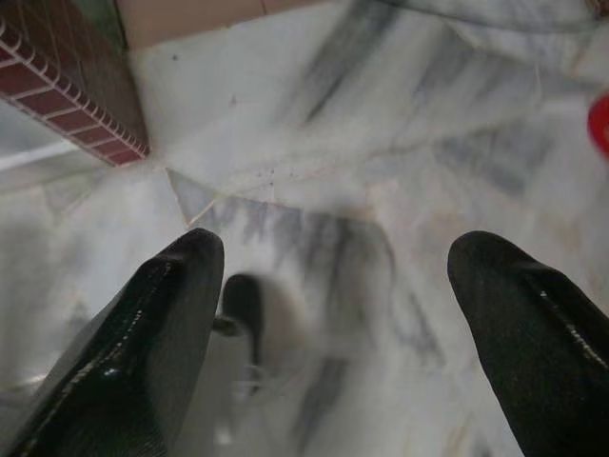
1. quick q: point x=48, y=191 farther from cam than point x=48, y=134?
Yep
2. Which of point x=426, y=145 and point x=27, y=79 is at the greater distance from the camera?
point x=426, y=145
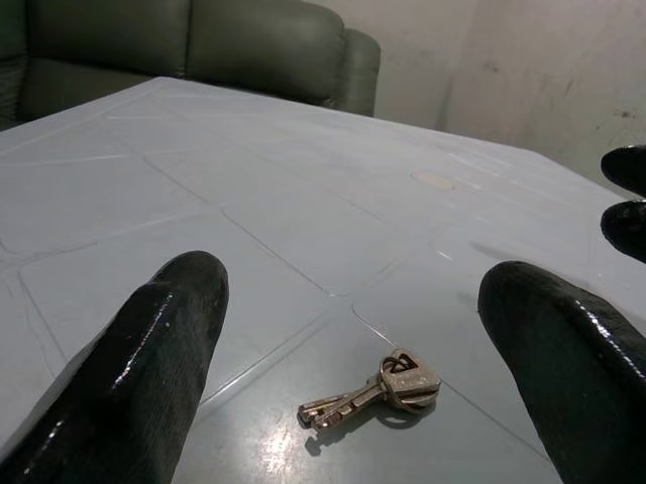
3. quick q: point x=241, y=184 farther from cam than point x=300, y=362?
Yep
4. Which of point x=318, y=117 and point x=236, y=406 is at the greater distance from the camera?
point x=318, y=117
